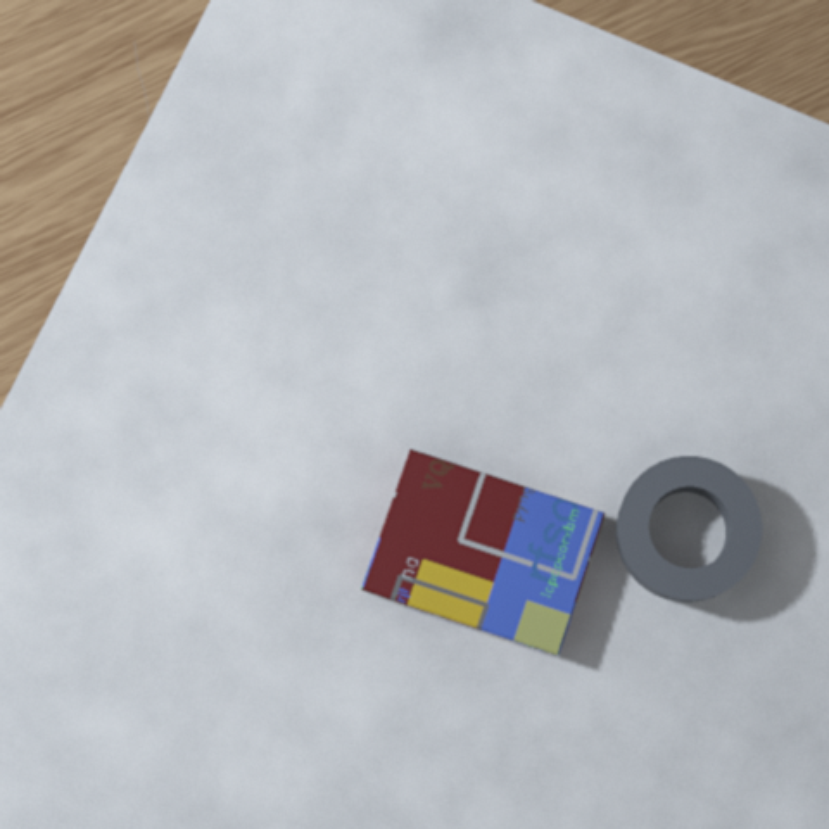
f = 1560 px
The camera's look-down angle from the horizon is 79 deg.
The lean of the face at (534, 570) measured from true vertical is 90 deg.
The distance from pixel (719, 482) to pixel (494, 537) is 9.0 cm.
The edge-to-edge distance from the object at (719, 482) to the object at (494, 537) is 0.5 cm.
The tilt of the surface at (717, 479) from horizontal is 0 deg.
